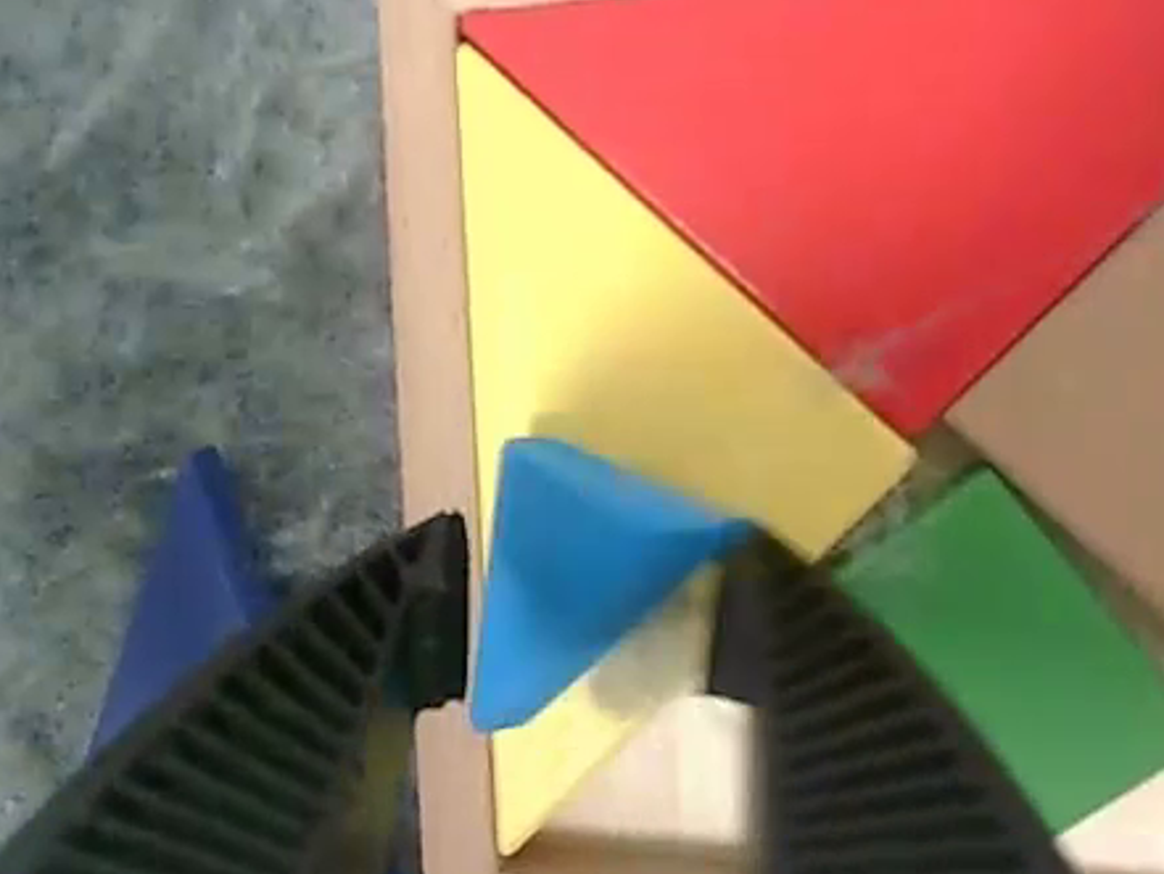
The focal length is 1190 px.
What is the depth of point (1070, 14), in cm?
12.7
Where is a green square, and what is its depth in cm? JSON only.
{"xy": [1009, 650], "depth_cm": 13.5}
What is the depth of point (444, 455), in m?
0.156
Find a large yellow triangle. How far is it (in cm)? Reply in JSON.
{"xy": [613, 355], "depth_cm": 14.6}
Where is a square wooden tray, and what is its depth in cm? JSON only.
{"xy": [410, 344], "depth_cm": 15.7}
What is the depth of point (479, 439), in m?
0.154
